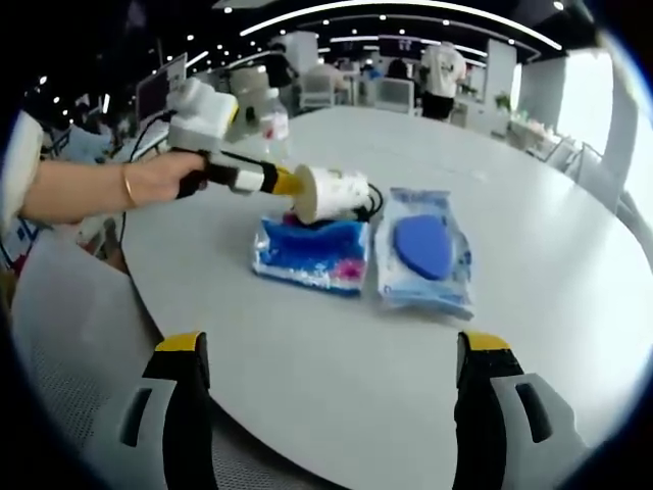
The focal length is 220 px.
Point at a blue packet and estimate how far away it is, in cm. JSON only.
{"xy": [324, 257], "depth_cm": 24.6}
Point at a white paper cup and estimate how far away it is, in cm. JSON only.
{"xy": [332, 193], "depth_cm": 24.0}
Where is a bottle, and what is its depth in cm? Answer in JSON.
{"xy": [272, 123], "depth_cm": 39.3}
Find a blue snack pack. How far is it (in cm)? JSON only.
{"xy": [422, 250], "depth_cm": 24.3}
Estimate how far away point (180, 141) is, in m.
0.161
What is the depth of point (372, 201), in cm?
33.3
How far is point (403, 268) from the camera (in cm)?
23.3
